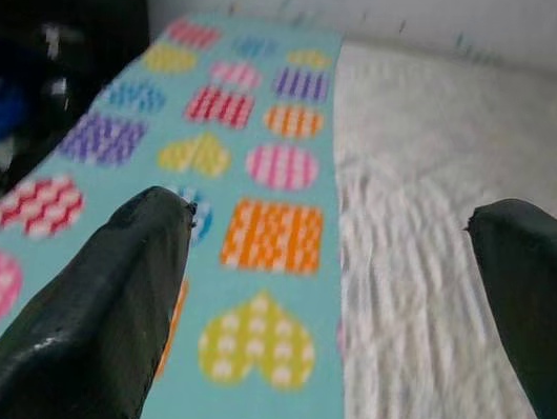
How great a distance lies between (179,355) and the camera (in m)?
0.462

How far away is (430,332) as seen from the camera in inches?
20.25

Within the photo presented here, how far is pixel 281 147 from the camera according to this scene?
785 millimetres

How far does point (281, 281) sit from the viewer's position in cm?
55.2

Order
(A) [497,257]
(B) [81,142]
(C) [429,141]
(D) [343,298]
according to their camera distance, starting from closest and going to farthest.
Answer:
(A) [497,257] < (D) [343,298] < (B) [81,142] < (C) [429,141]

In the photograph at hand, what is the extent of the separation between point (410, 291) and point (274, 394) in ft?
0.749

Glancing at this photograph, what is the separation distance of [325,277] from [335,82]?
62.0 centimetres

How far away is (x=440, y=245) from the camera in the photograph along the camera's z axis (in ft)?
2.074

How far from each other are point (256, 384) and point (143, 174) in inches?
15.33

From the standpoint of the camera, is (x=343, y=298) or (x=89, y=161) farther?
(x=89, y=161)

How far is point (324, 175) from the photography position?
2.425 ft

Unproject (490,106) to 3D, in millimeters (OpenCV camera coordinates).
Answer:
(525, -254, 1034)

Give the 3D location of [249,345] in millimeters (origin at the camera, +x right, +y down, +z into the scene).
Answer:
(-31, 148, 478)

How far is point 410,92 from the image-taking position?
1.045 m

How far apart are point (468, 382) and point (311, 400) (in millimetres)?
177

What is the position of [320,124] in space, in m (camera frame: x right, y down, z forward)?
(0.085, -0.171, 0.864)

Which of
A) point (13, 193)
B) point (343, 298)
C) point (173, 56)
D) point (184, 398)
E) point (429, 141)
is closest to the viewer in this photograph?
point (184, 398)

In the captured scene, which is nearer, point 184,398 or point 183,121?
point 184,398

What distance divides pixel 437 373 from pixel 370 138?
1.629 feet

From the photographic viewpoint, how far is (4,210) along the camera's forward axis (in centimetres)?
60.0

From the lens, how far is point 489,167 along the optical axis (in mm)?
813

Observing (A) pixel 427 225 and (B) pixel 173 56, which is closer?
(A) pixel 427 225

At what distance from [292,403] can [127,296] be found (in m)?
0.409
